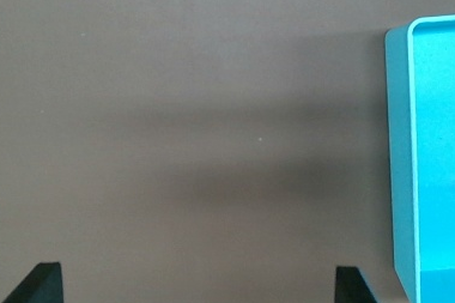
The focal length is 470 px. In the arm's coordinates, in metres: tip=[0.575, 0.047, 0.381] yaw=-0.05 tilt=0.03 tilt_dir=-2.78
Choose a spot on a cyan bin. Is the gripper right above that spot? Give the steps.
Cyan bin: at (400, 181)
Going straight down, the gripper lands at: (230, 118)
Gap right in the image: about 0.189 m
Gap up in the image: about -0.066 m
Image right, in the arm's axes = (cos(yaw), sin(yaw)) = (cos(-0.05), sin(-0.05)) = (0.999, -0.050)
Image up, in the arm's axes = (-sin(yaw), cos(yaw)) = (0.050, 0.999)
Move = gap right * image right + gap up * image up = 0.189 * (0.999, -0.050) + (-0.066) * (0.050, 0.999) = (0.186, -0.075) m
Target = tip + move = (0.575, 0.047) + (0.186, -0.075) = (0.761, -0.028) m
Distance to move = sqrt(0.186^2 + (-0.075)^2) = 0.201 m
Lined up (within 0.02 m)? 0.201 >= 0.02, so no
